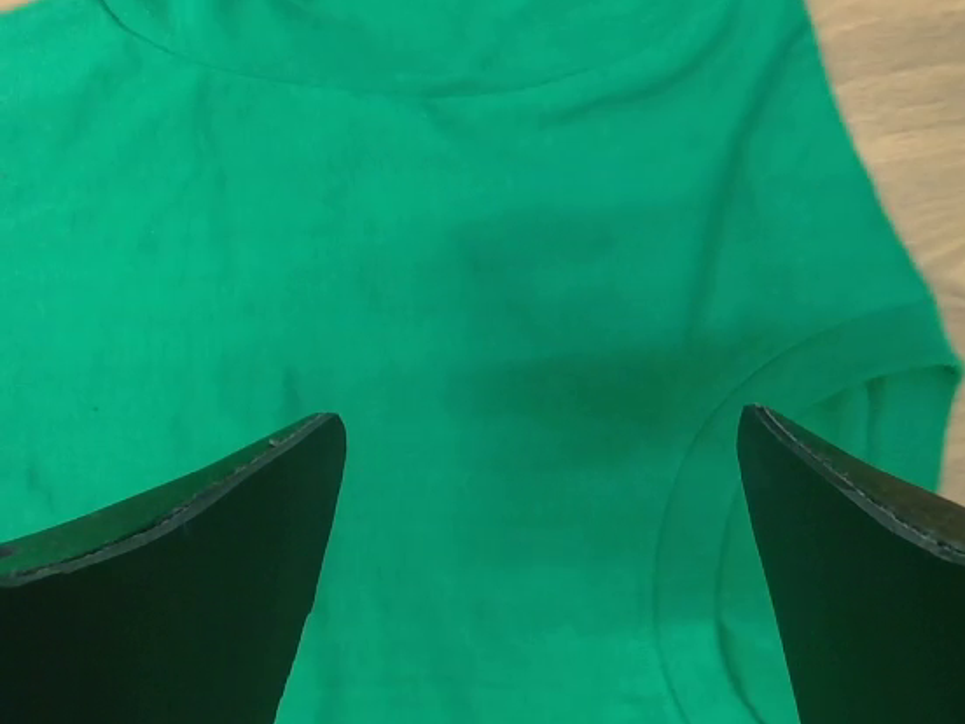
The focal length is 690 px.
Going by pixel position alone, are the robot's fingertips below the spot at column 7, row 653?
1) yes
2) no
2
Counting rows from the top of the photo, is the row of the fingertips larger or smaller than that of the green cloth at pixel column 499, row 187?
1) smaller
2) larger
2
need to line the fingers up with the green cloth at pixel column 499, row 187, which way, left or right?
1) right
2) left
2
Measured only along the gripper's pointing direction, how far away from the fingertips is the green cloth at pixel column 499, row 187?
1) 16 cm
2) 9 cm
2
